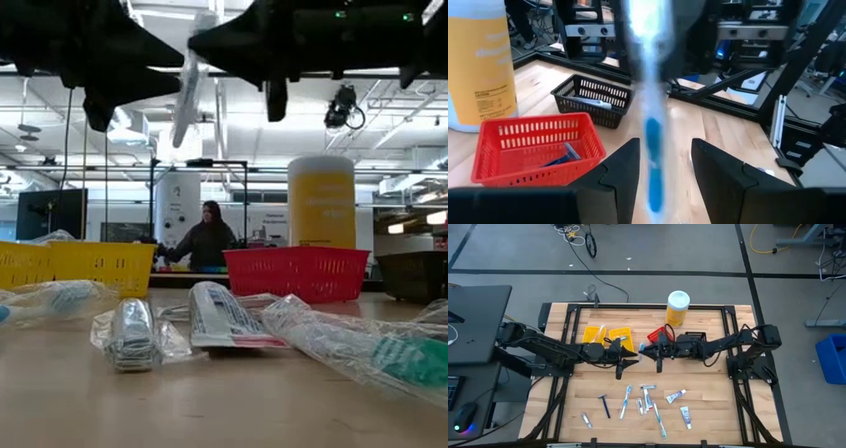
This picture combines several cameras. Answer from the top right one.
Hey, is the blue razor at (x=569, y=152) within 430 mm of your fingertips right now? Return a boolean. true
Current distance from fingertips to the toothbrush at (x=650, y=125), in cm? Roughly 1.8 cm.
